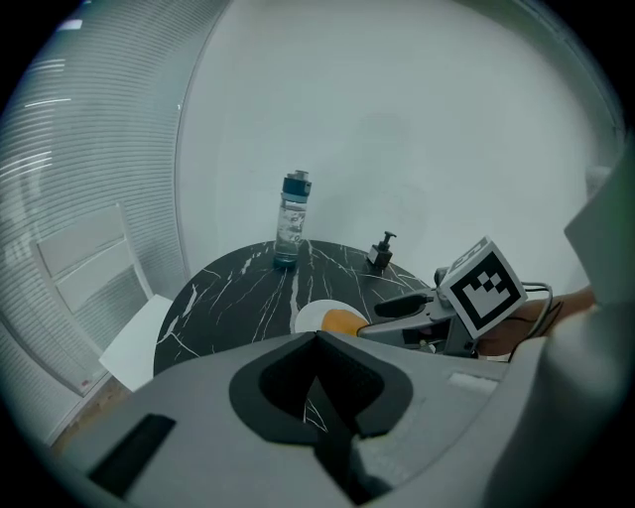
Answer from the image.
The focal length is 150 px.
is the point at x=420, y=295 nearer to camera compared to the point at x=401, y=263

yep

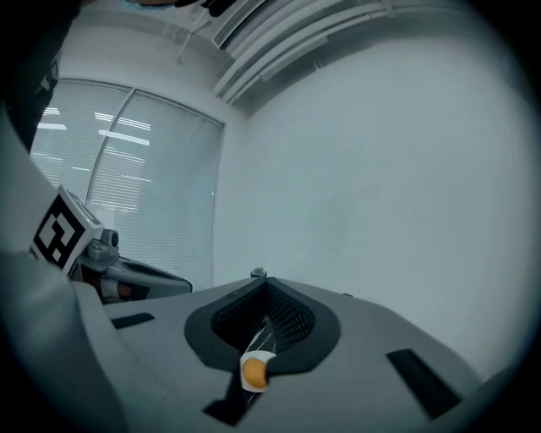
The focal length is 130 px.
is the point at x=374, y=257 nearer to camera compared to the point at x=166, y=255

yep

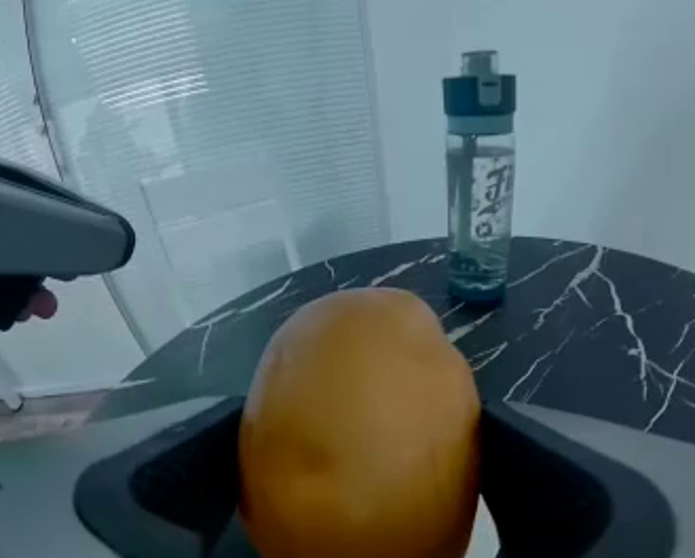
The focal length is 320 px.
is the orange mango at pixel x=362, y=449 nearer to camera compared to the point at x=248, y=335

yep

